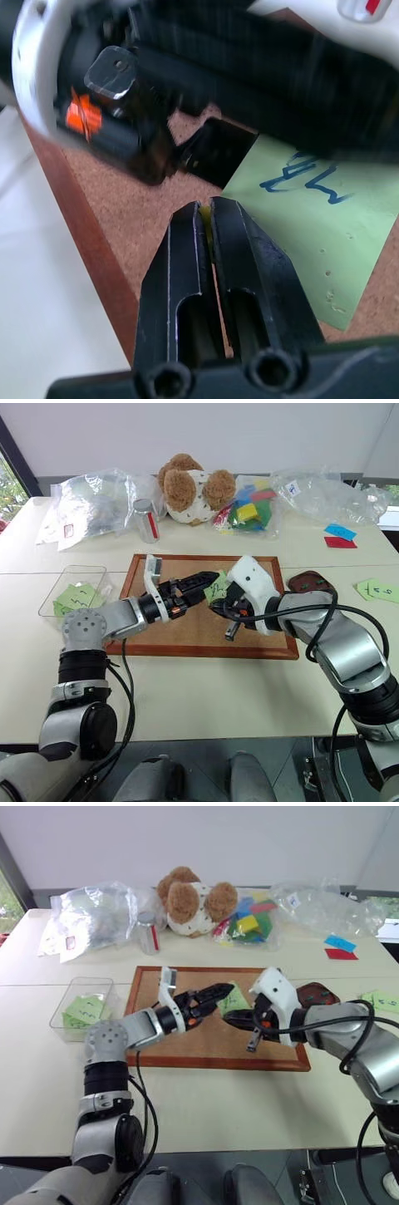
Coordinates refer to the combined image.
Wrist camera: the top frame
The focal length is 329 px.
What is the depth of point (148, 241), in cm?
21.1
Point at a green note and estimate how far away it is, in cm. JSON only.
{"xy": [312, 215], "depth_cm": 10.1}
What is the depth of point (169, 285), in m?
0.066
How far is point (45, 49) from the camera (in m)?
0.091
